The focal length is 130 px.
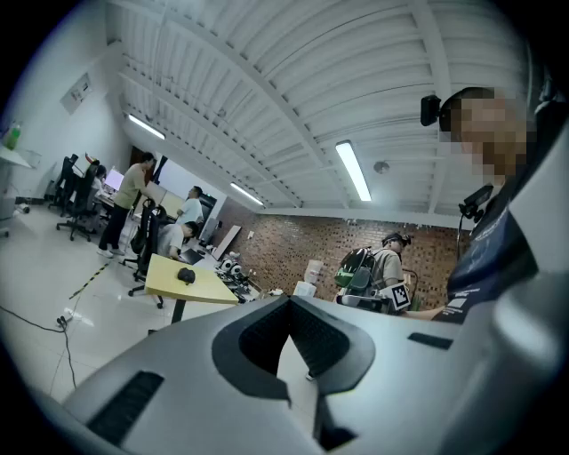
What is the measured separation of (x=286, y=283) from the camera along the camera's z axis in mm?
3266

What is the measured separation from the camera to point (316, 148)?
1946 mm

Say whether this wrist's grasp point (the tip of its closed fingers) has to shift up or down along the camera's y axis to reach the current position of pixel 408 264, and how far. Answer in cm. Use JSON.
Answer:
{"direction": "down", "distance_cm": 54.6}

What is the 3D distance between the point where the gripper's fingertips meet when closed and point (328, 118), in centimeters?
214.5

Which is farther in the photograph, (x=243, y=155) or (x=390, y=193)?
(x=243, y=155)

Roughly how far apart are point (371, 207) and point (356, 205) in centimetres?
34.0

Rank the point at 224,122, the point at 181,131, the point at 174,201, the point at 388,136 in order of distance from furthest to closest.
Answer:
the point at 174,201, the point at 181,131, the point at 224,122, the point at 388,136

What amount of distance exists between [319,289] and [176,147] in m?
5.508

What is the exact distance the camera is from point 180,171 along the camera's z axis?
5.490m

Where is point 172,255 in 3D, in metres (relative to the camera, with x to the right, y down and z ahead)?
(-1.348, 0.305, 1.267)

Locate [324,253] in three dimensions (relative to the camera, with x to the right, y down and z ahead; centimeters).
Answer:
(81.6, 55.4, 296.6)

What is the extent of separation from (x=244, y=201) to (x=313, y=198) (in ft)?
9.115

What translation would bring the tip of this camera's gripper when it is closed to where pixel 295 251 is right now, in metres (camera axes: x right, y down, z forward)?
(0.192, 0.544, 3.393)

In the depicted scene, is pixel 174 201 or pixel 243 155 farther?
pixel 174 201

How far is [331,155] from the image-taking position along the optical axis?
6.799ft

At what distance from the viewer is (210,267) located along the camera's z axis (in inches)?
154.02

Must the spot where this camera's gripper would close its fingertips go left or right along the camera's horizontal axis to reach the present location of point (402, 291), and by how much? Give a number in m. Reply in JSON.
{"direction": "right", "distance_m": 0.294}

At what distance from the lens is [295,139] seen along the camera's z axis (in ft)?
6.605

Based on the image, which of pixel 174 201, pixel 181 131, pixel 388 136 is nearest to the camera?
pixel 388 136

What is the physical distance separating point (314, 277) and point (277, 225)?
7.478 ft

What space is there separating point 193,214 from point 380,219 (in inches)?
140.47

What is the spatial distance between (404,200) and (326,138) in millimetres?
2022

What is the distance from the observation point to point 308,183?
123.53 inches

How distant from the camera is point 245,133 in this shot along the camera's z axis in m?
2.197

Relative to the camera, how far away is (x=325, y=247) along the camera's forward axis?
9.854ft

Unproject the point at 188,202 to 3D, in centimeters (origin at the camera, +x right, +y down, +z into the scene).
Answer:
(-175.3, -47.8, 202.3)

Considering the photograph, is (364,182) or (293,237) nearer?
(364,182)
